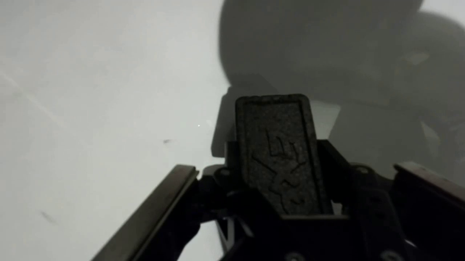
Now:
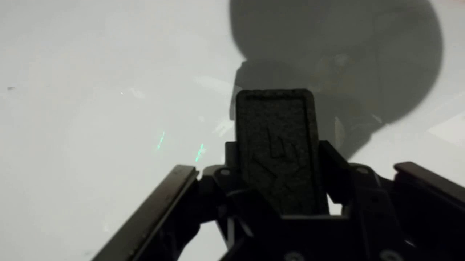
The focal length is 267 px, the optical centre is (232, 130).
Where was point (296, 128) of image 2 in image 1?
moved
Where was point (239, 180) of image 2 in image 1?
on the gripper
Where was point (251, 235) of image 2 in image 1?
on the gripper
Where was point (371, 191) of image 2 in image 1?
on the gripper
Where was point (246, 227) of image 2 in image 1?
on the gripper
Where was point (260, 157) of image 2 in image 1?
moved
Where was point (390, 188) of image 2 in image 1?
on the gripper
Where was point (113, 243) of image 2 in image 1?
on the gripper
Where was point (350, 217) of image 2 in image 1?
on the gripper
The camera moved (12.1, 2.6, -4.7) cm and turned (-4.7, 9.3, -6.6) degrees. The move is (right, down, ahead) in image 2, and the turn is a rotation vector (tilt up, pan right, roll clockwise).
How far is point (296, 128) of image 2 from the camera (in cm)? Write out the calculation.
In image 1: it moved, so can't triangulate
Depth: about 16.1 cm
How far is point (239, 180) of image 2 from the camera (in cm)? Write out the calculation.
In image 1: it moves with the camera, so can't triangulate
Depth: about 11.5 cm
